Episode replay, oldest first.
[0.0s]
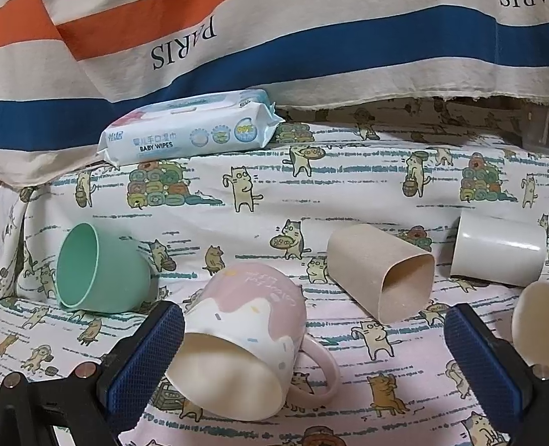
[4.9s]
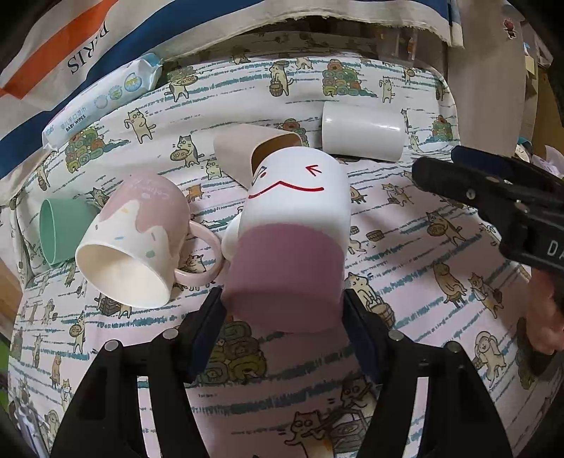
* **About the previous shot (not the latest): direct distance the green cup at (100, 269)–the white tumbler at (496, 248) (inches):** 16
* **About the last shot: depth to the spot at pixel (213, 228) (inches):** 8
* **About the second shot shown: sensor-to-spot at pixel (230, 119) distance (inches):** 10
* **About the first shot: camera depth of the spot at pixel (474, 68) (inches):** 10
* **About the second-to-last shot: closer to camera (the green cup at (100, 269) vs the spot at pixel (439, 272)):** green cup at (100, 269)
